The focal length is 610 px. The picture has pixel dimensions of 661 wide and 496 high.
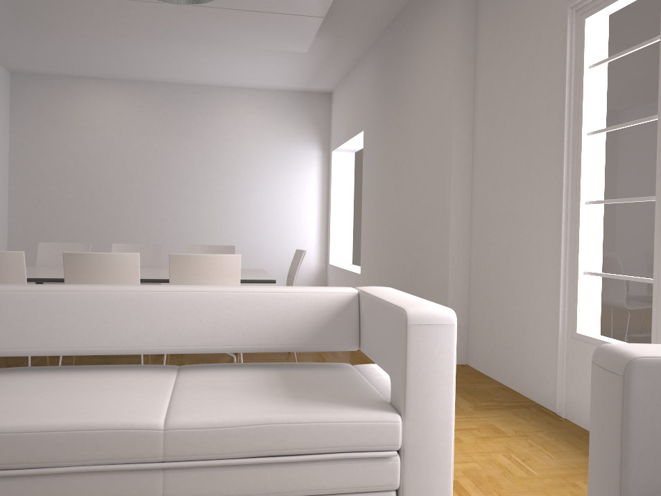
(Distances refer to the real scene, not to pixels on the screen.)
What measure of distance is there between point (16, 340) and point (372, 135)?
596 cm

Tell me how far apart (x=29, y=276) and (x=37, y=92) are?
6.55 meters

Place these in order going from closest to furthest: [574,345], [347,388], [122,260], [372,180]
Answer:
[347,388] < [574,345] < [122,260] < [372,180]

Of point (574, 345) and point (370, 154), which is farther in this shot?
point (370, 154)

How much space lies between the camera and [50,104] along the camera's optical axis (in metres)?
9.91

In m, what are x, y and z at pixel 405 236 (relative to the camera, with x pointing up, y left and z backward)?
(0.11, -0.77, -6.33)

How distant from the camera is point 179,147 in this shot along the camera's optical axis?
405 inches

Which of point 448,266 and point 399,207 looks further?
point 399,207

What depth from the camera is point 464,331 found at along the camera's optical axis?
5.17m

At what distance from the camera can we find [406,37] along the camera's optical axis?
6414 mm

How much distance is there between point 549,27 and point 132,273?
3.16 meters

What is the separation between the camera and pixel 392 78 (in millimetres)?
6881

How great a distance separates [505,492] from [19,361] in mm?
3993

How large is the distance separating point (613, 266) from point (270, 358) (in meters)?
2.94

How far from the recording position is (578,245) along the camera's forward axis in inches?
142

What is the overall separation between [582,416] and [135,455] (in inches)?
105

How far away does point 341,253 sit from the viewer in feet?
34.8

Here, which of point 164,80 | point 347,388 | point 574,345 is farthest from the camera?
point 164,80

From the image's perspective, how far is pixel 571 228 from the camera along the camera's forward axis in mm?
3675

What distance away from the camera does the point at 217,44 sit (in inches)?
293

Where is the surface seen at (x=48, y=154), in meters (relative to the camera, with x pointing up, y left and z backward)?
(1.51, 4.54, -9.93)

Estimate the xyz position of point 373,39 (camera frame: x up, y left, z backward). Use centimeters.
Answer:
(261, -54, -766)

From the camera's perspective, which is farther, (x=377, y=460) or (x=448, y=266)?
(x=448, y=266)
